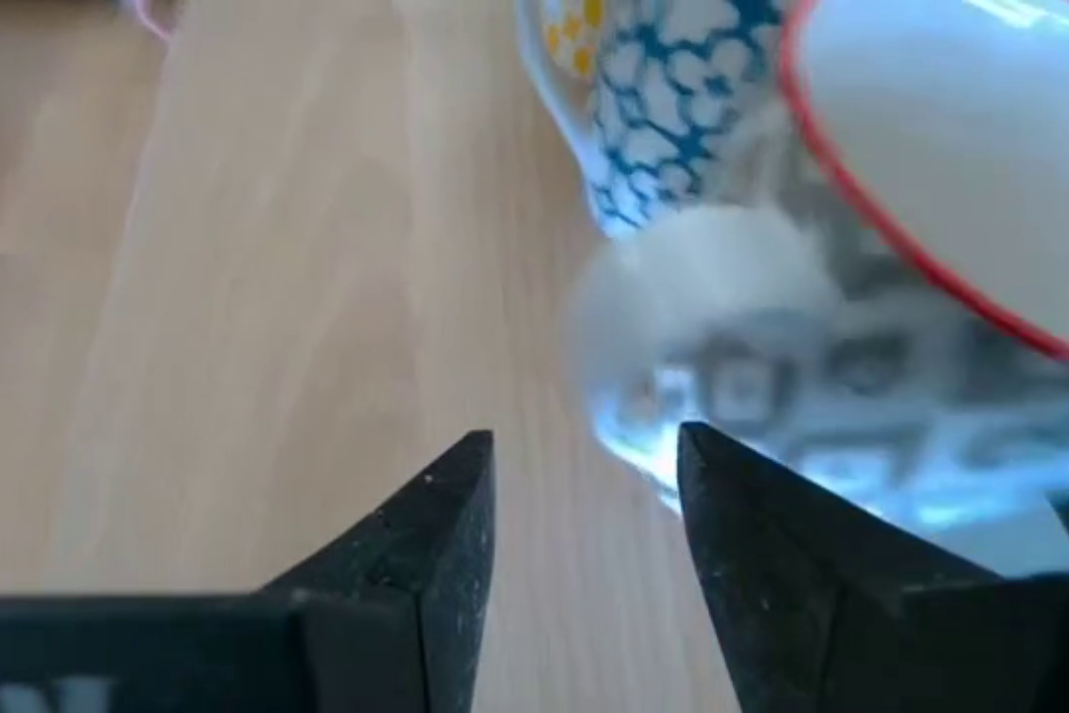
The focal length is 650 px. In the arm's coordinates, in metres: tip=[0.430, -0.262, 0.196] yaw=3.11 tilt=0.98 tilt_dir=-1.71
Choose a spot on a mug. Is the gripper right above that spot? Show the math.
Mug: pixel (683, 48)
Going straight down, the gripper lands at: (532, 555)
Error right in the image ≈ 0.018 m
Error up in the image ≈ 0.082 m
Image right, in the arm's axes = (cos(yaw), sin(yaw)) = (cos(3.11), sin(3.11)) = (-1.000, 0.032)
Image up, in the arm's axes = (-sin(yaw), cos(yaw)) = (-0.032, -1.000)
Move = error right × image right + error up × image up = 0.018 × (-1.000, 0.032) + 0.082 × (-0.032, -1.000) = (-0.021, -0.081) m
New position = tip + move = (0.430, -0.262) + (-0.021, -0.081) = (0.409, -0.343) m
Length of the move = √((-0.021)² + (-0.081)²) = 0.084 m
Lined up (within 0.02 m)? 0.084 ≥ 0.02, so no
